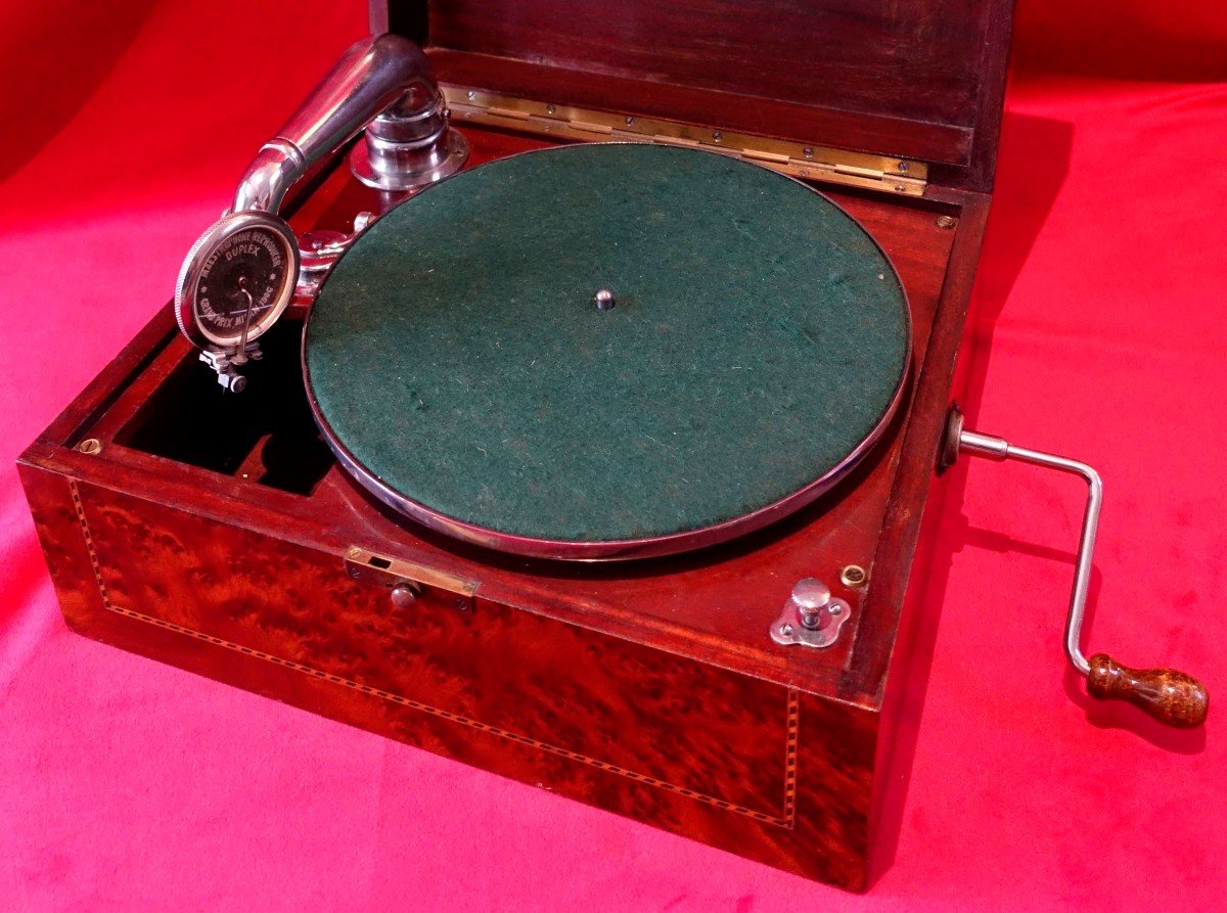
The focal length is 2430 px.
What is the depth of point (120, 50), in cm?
136.4
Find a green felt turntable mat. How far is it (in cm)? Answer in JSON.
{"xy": [624, 379], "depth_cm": 96.5}
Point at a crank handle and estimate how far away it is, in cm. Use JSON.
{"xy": [1100, 669], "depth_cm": 96.5}
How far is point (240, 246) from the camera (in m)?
0.953
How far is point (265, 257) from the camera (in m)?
0.970
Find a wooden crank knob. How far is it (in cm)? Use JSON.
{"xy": [1149, 691], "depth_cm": 96.0}
